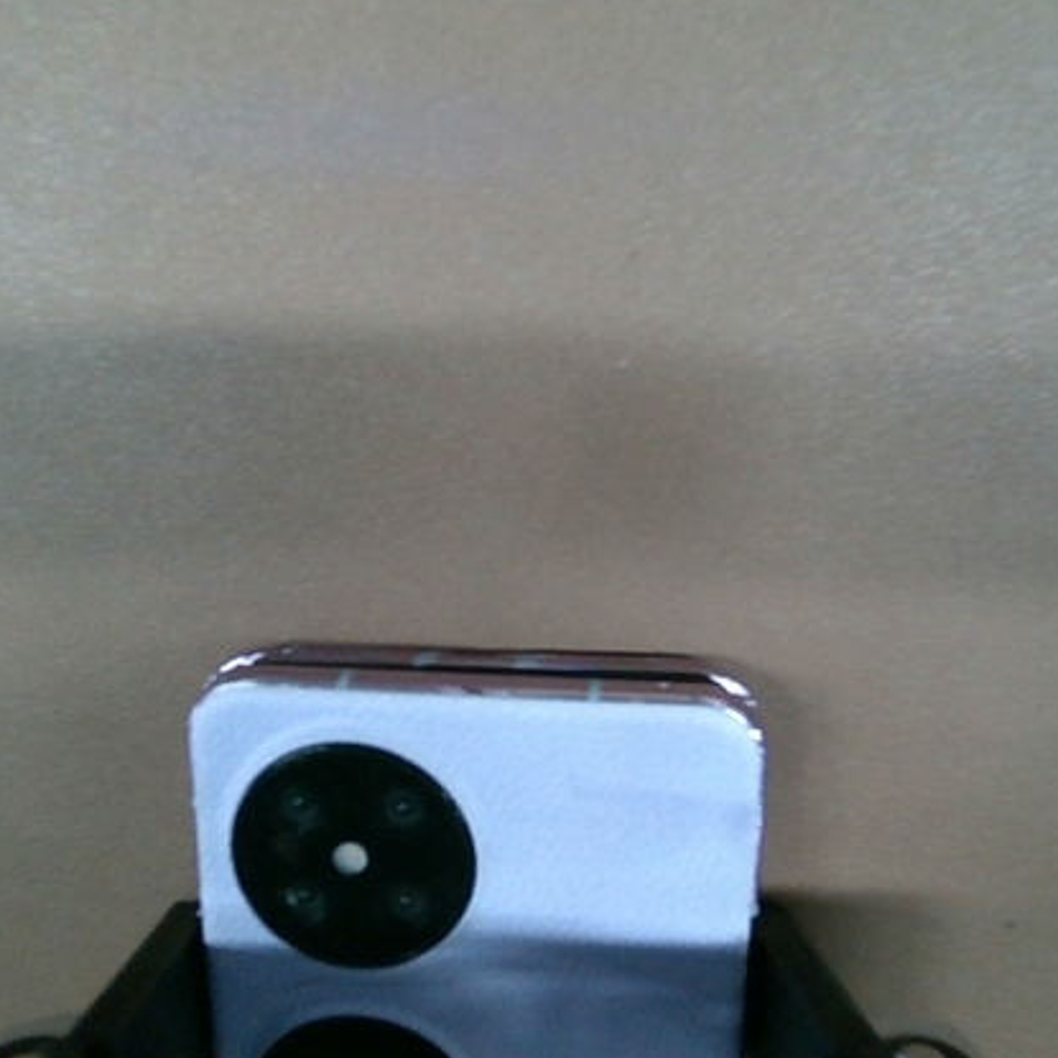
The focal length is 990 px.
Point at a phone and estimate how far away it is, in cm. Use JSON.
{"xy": [478, 860], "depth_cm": 12.5}
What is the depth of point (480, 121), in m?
0.12
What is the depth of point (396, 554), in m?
0.13
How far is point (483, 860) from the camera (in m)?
0.13
